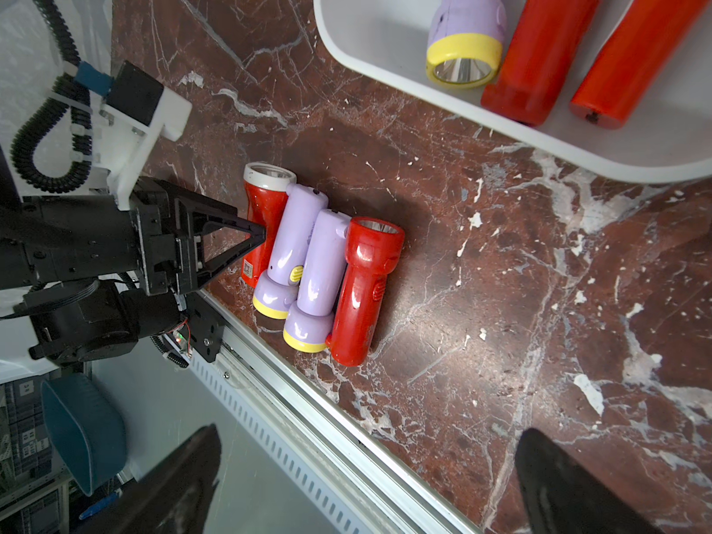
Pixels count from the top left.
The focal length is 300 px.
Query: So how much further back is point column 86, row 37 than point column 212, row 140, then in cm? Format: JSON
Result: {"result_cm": 11.8}
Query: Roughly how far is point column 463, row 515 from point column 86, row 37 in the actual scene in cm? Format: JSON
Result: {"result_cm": 78.3}
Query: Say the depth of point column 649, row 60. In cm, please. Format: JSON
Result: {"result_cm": 13.8}
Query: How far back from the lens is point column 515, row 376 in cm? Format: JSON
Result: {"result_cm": 22.2}
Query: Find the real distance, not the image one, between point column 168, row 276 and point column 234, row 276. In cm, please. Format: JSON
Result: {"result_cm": 14.7}
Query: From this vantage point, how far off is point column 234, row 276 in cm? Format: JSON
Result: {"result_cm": 38.4}
